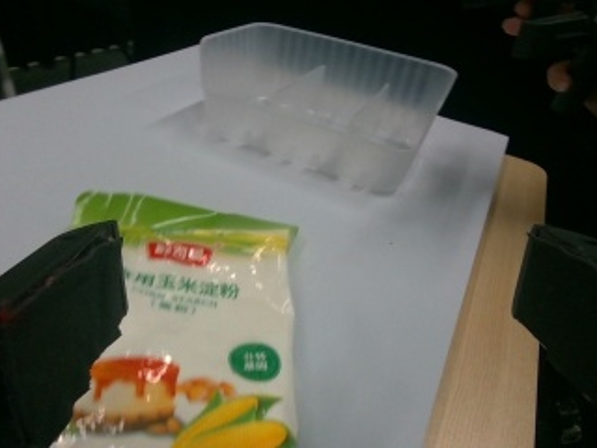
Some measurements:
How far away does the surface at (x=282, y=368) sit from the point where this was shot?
Maybe 19 cm.
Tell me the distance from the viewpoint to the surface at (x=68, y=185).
Estimated at 33 cm.
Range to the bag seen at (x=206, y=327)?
21 cm from the camera.
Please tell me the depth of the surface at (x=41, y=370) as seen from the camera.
Close to 6 cm.
